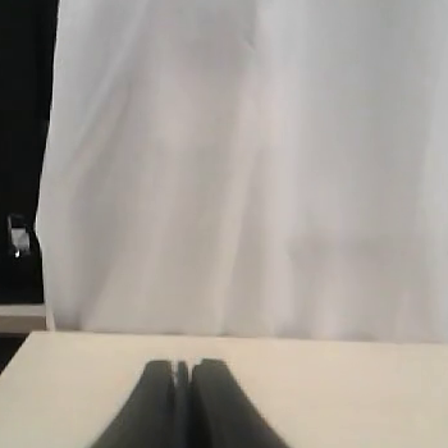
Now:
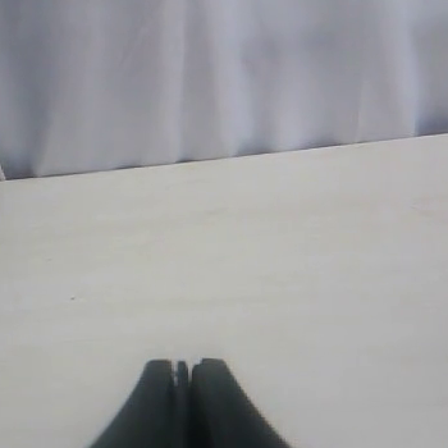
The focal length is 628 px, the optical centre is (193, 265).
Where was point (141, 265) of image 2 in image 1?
hidden
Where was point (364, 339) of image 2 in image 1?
out of view
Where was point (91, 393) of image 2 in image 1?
out of view
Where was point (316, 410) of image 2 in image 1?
out of view
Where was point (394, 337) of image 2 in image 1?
out of view
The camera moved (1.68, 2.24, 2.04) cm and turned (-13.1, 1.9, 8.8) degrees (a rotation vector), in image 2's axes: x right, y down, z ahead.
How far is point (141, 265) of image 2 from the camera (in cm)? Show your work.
In image 1: hidden, so can't triangulate
Depth by eye ≈ 46.9 cm
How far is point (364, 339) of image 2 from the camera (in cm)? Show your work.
In image 1: out of view, so can't triangulate
Depth by eye ≈ 38.1 cm
